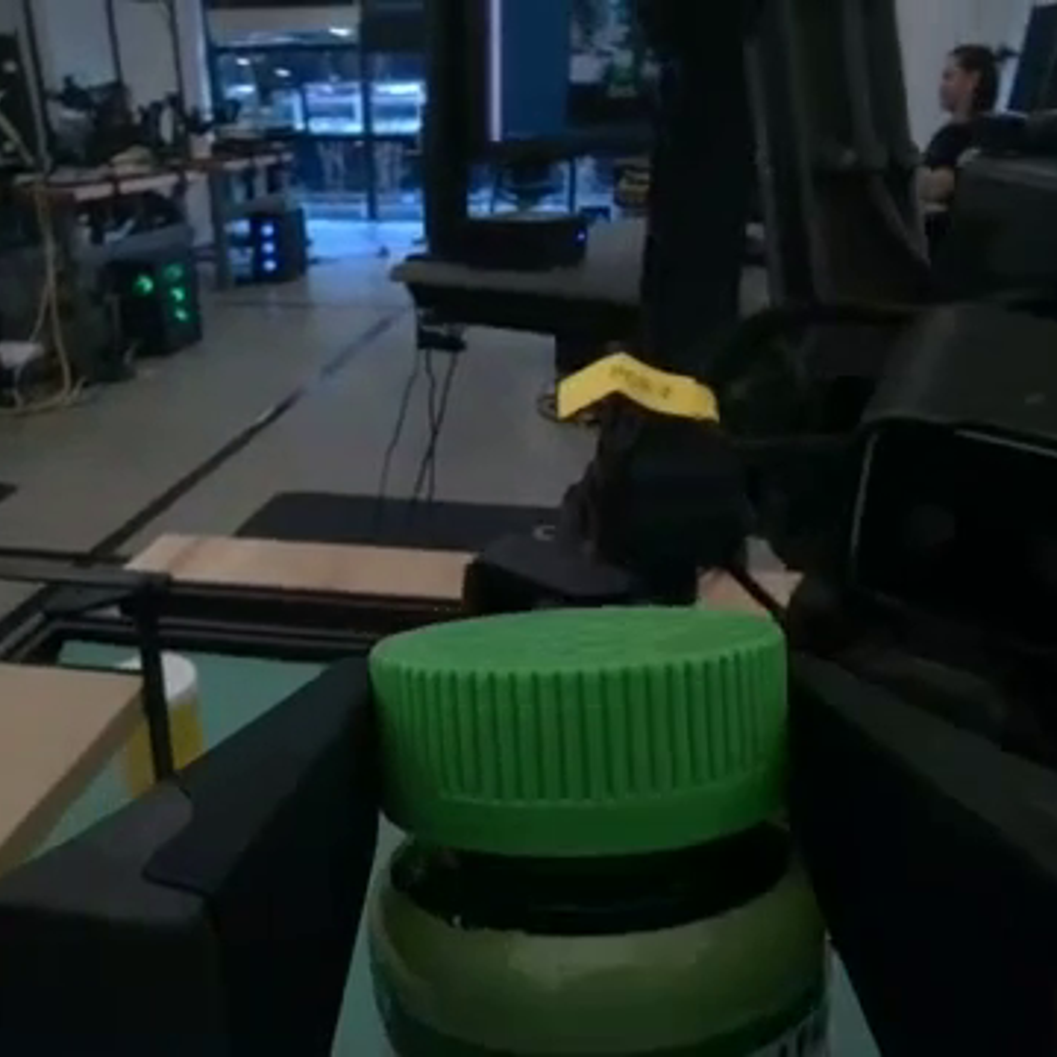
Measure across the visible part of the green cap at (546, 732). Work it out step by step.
Physical size: about 3.9 cm
Edges: (380, 732), (785, 732)
Apparent size = 785 - 380 = 405 px
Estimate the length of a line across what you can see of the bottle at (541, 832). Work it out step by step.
Physical size: about 3.8 cm
Edges: (406, 832), (785, 832)
Apparent size = 785 - 406 = 379 px
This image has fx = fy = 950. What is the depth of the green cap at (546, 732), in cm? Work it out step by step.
Distance = focal length * physical size / apparent size = 950 * 3.9 / 405 = 9.1 cm
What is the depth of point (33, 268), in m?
3.927
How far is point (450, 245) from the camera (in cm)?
109.3
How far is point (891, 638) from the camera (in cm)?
17.7
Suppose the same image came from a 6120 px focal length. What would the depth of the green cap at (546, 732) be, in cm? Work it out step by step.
Distance = focal length * physical size / apparent size = 6120 * 3.9 / 405 = 58.9 cm
